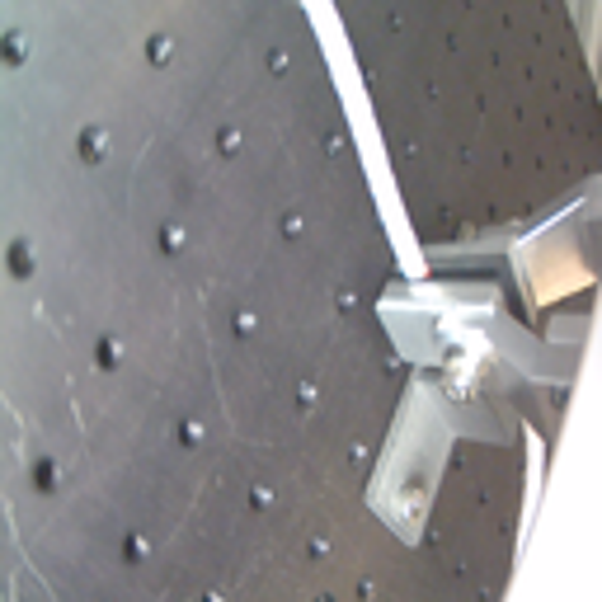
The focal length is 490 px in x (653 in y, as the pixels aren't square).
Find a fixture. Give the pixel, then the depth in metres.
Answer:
[420,463], 0.153 metres

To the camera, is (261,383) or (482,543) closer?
(261,383)

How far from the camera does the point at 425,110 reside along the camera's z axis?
6.36 inches

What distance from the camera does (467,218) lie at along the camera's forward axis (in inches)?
6.89

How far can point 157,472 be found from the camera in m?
0.10

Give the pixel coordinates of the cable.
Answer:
[355, 124]

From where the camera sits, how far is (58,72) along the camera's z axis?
0.301ft

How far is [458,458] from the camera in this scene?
17.1 cm

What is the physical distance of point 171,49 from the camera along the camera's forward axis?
0.354 feet

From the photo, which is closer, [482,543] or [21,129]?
[21,129]

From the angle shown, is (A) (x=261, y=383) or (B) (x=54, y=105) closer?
(B) (x=54, y=105)

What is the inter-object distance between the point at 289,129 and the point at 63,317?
67 mm

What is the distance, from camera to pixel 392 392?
0.15 meters

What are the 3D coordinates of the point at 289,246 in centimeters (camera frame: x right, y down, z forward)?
(-0.2, -1.0, 12.7)

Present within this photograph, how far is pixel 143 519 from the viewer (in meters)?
0.10

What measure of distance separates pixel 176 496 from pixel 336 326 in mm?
55

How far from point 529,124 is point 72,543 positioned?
219mm

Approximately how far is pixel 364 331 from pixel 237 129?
5.7cm

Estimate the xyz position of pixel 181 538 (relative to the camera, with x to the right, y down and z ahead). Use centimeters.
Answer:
(-2.7, 4.1, 10.7)
